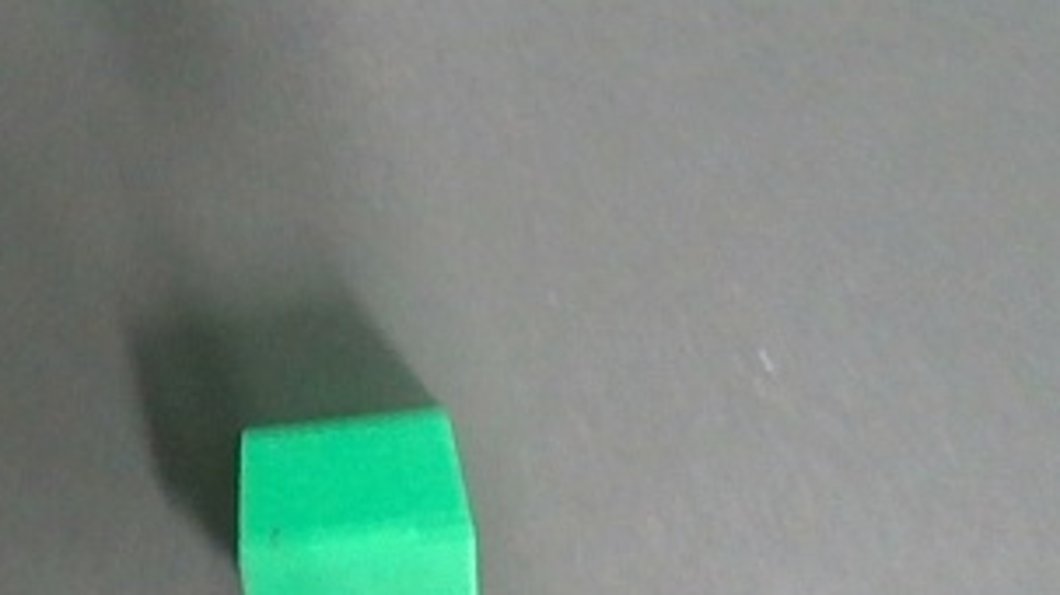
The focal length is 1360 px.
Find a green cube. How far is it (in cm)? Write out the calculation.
Location: (358, 547)
Opposite edges: (245, 584), (475, 559)
Size in pixels = √((475 − 245)² + (584 − 559)²) = 231 px
Real size ≈ 3.5 cm
Distance from the camera = focal length × real size ÷ size in pixels = 1360 × 3.5 ÷ 231 = 20.6 cm
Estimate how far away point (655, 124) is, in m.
0.207
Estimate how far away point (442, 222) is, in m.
0.214
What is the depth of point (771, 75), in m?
0.204
